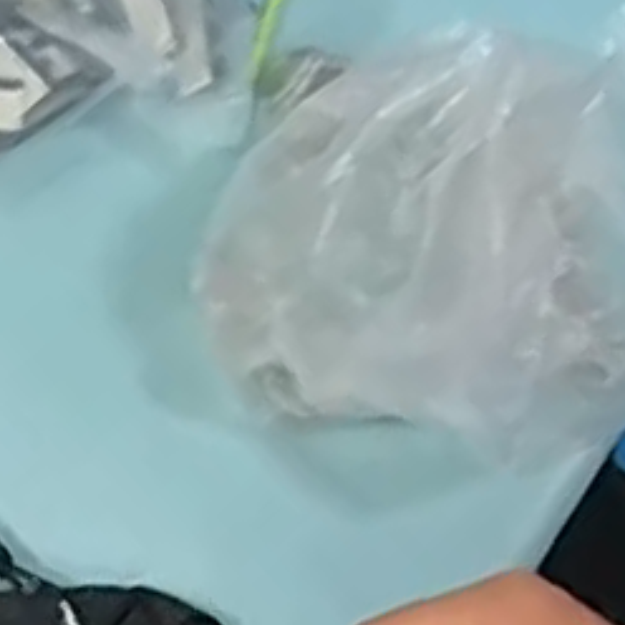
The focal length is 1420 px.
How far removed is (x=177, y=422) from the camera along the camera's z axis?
1.902ft

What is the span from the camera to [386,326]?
1.760 feet

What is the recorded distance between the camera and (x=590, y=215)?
0.585m

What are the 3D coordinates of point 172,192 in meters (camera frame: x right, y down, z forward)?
(-0.061, -0.052, 0.619)

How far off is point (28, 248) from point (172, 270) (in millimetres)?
63

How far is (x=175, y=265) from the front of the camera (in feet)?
1.983

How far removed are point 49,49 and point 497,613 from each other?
33.0 cm

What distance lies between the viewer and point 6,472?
0.579 metres

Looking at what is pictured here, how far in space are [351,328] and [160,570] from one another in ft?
0.399

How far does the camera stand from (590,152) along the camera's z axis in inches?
22.86

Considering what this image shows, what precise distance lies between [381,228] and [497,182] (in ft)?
0.173

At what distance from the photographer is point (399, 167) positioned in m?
0.511

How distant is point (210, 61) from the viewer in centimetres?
62.3

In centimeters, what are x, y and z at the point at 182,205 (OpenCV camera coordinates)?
(-5.6, -4.7, 61.6)

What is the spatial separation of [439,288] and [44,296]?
180 millimetres

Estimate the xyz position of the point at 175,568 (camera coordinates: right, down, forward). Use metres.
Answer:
(-0.054, 0.100, 0.561)

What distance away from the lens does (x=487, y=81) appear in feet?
1.606

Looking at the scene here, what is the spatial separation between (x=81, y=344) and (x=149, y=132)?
0.329ft
